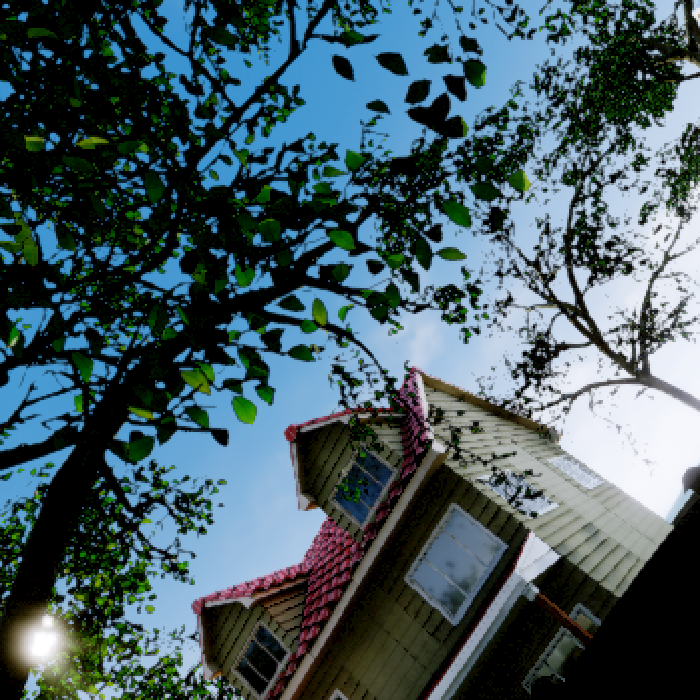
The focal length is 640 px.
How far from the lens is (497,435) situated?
16639mm

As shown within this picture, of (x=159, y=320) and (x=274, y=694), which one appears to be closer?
(x=159, y=320)

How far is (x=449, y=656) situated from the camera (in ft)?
36.1

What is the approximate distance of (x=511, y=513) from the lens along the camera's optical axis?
38.9ft

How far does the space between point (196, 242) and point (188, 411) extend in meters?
0.88

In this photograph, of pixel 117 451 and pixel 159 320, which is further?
pixel 117 451

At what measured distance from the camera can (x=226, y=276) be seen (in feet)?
11.0

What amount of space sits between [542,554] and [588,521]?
3464 mm

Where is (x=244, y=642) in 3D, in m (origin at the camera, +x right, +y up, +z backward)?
(-2.37, -6.88, -15.12)

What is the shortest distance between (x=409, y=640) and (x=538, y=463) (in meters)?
5.81

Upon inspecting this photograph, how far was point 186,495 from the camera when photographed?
10.8 meters

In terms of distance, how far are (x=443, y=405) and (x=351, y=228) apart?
45.2 feet

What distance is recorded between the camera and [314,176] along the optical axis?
8.89 metres

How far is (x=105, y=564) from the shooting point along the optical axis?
9.73m

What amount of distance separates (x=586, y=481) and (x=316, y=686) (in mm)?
8783

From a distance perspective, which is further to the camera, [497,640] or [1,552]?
[1,552]

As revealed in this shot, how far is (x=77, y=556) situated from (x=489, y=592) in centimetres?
700

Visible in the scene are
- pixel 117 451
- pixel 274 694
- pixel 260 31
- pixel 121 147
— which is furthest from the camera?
pixel 274 694

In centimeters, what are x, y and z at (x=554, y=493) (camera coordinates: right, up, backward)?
(482, -339, -1437)

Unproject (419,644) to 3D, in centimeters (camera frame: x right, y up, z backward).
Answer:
(146, -599, -1262)

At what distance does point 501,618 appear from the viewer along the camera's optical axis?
9732 millimetres

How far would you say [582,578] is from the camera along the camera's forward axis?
10910 millimetres

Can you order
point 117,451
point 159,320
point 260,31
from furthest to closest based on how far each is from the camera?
1. point 260,31
2. point 117,451
3. point 159,320
